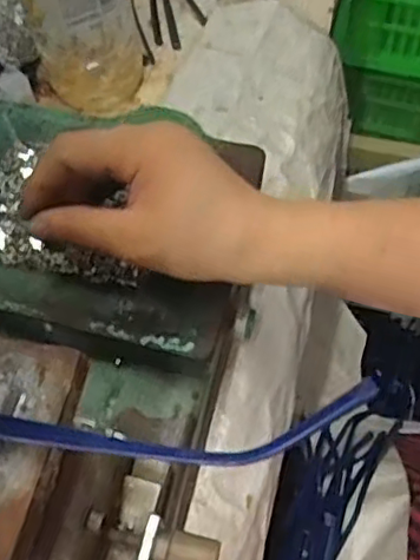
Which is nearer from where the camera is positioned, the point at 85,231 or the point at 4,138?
the point at 85,231

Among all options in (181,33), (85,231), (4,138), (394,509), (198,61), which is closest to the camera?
(85,231)

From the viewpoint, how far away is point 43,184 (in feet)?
1.190

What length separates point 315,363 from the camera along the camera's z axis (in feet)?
3.255

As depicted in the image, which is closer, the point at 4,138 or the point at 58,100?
the point at 4,138

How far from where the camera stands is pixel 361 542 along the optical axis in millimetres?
564

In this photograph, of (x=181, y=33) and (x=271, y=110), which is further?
(x=181, y=33)

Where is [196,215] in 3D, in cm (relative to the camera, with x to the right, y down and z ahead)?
(-0.7, -3.2, 34.2)

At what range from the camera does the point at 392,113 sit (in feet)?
8.426

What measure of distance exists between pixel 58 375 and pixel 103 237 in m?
0.114

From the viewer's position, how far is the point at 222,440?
46.1 centimetres

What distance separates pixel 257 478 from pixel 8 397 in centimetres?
25.1

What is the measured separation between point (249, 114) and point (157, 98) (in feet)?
0.311

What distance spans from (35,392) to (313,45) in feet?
1.998

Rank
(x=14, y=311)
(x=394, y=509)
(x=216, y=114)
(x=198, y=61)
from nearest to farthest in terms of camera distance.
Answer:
(x=14, y=311), (x=394, y=509), (x=216, y=114), (x=198, y=61)

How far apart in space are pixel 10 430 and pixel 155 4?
63.8 cm

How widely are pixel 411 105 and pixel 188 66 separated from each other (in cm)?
199.6

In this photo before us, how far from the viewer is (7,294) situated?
422 millimetres

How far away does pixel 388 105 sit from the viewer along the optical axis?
8.338 ft

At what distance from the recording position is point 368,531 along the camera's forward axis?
1.864ft

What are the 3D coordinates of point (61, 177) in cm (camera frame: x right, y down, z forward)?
(-7.8, -5.4, 35.8)

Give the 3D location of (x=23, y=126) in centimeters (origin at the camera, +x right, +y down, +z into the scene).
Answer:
(-14.2, -11.7, 51.6)

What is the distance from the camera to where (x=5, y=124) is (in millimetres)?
508
